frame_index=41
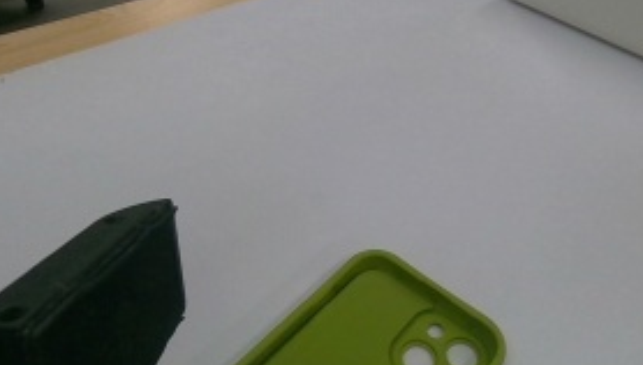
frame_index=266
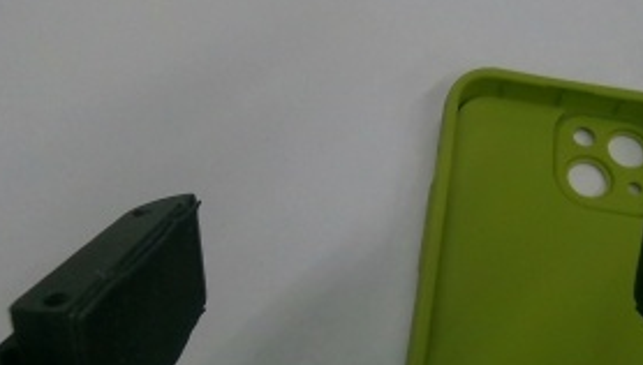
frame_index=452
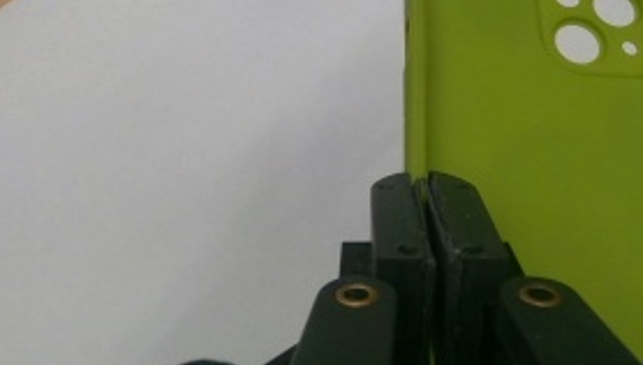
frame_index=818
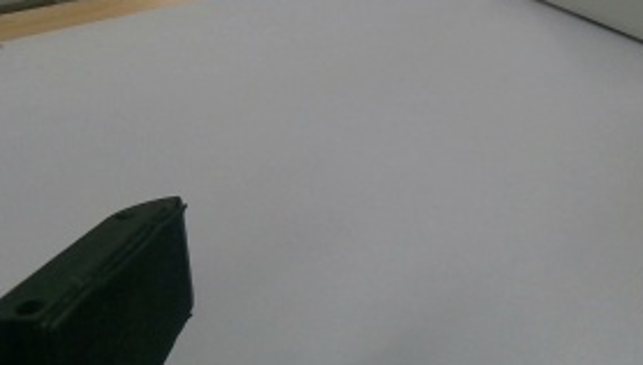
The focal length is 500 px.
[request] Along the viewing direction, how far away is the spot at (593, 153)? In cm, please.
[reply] 26.0 cm.
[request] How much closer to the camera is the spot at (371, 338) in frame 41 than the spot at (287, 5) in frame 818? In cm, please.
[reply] 19.4 cm.
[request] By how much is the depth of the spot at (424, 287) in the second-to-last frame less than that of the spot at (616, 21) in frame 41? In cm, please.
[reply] 29.4 cm.
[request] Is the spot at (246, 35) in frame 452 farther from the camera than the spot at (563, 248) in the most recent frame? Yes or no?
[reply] Yes.
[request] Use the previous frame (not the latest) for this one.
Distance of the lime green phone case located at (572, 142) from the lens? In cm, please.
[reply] 10.3 cm.
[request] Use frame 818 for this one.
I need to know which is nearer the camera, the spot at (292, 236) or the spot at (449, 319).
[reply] The spot at (449, 319).
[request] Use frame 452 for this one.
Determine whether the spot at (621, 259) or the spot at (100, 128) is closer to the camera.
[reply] The spot at (621, 259).
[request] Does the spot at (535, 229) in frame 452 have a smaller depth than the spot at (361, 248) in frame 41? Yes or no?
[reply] Yes.
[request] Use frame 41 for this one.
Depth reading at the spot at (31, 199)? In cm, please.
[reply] 26.5 cm.
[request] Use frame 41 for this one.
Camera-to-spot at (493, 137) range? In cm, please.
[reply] 30.2 cm.
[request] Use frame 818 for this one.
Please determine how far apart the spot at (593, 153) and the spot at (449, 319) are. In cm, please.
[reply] 14.4 cm.
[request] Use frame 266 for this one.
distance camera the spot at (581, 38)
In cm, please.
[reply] 17.5 cm.
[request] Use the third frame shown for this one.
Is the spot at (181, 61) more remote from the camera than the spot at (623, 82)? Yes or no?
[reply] Yes.
